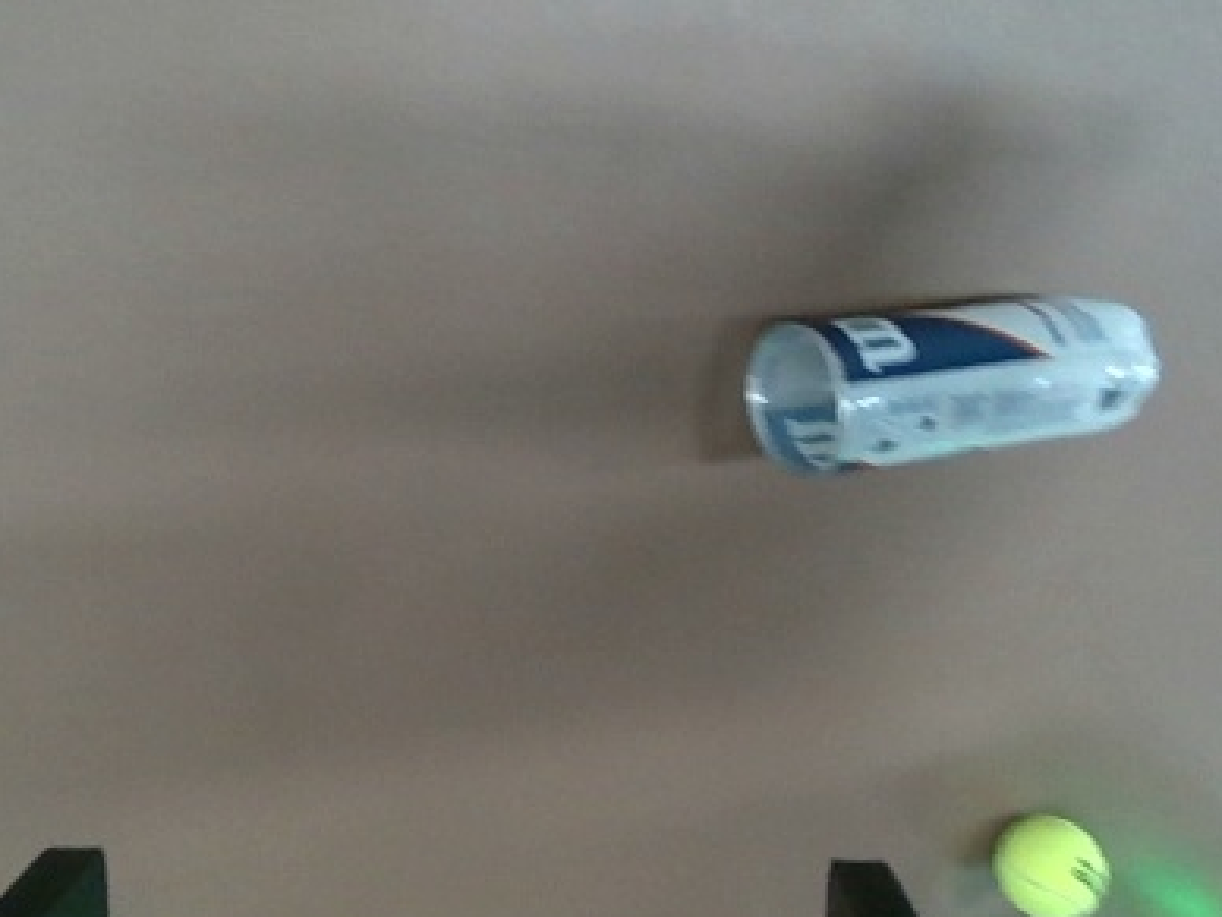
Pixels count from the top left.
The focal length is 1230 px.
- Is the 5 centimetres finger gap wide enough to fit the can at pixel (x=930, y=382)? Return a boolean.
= false
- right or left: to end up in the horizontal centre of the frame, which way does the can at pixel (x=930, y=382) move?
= left
